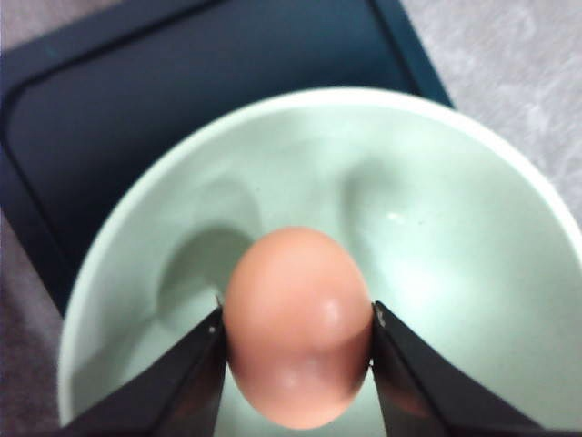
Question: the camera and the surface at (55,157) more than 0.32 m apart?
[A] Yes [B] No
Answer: [B]

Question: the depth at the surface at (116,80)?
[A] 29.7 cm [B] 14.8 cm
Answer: [B]

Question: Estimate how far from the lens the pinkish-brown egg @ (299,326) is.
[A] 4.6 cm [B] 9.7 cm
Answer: [B]

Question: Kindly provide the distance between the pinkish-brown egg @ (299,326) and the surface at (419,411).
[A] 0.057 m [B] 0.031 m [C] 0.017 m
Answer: [B]

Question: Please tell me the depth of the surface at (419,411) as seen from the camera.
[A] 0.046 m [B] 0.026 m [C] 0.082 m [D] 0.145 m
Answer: [C]

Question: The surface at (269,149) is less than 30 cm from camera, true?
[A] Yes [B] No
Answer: [A]

